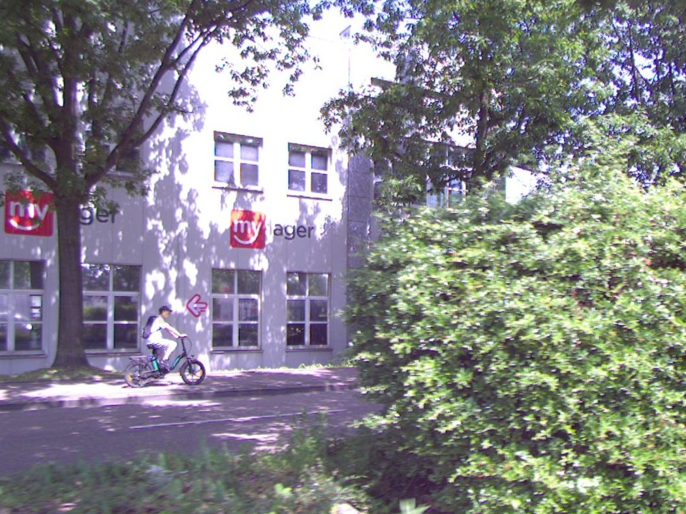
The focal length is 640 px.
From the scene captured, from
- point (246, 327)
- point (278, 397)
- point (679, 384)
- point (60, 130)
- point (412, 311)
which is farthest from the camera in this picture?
point (246, 327)

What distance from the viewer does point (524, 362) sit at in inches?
132

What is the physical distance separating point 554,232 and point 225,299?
2202 centimetres

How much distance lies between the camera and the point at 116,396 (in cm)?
1241

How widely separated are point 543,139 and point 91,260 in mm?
20928

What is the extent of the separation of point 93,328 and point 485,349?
21.5 metres

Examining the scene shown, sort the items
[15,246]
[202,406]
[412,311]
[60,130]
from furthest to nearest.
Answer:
[15,246], [60,130], [202,406], [412,311]

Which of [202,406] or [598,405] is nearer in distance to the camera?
[598,405]

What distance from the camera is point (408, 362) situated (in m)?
3.64

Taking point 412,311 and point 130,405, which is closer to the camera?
point 412,311

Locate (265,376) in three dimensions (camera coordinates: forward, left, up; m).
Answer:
(14.63, 1.75, -2.61)

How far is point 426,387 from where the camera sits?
3.56 metres

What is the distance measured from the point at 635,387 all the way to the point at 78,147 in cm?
1604

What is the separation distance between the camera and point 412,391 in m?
3.62

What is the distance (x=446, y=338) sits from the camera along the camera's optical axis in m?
3.61

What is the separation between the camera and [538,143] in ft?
14.1

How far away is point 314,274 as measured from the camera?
87.4ft

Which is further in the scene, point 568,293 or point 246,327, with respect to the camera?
point 246,327

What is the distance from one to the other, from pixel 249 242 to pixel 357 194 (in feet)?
17.0

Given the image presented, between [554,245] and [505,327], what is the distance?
0.55m

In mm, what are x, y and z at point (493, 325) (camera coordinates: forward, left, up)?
(3420, -811, -357)

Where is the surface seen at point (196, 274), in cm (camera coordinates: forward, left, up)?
(2420, 541, -63)

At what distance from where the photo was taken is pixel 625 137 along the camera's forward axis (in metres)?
3.84
